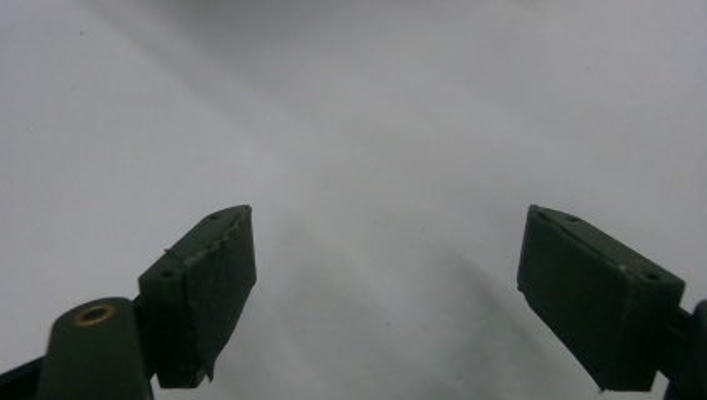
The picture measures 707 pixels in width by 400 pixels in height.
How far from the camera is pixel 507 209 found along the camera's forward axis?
0.133m

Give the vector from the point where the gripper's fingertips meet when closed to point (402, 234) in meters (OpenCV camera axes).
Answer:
(0.009, 0.006, 0.015)

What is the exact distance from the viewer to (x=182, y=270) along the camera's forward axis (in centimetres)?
6.3

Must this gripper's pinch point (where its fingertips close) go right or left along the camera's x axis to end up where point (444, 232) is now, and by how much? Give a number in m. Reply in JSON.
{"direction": "right", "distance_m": 0.023}

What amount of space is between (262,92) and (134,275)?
0.294 feet

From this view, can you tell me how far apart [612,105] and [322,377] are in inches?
6.50

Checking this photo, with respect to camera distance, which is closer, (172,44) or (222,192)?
(222,192)

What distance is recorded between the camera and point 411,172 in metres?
0.140

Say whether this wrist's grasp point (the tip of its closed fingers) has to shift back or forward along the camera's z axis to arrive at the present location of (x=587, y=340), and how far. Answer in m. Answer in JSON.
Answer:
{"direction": "back", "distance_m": 0.042}

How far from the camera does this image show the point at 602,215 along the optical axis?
13.3 cm

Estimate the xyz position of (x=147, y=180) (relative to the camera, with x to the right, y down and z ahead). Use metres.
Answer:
(-0.078, -0.007, 0.136)

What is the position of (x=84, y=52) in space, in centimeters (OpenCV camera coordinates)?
(-12.8, -7.0, 17.2)

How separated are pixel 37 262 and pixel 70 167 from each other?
0.126ft

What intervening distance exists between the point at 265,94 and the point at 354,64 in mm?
44

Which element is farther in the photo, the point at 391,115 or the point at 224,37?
the point at 224,37

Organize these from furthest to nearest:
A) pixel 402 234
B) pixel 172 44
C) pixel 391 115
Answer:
pixel 172 44 → pixel 391 115 → pixel 402 234

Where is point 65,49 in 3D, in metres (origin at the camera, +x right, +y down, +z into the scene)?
(-0.137, -0.072, 0.172)

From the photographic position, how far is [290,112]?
0.507ft

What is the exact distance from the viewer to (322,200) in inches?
5.26

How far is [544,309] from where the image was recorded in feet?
0.270

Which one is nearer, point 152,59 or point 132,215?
point 132,215

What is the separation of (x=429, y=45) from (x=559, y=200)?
9.6 centimetres

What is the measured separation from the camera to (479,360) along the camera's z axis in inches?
4.23

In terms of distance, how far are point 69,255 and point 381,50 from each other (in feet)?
0.500

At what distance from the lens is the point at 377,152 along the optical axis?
0.145 metres

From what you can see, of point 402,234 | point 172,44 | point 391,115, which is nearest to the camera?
point 402,234

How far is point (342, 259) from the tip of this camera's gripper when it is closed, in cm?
2.1
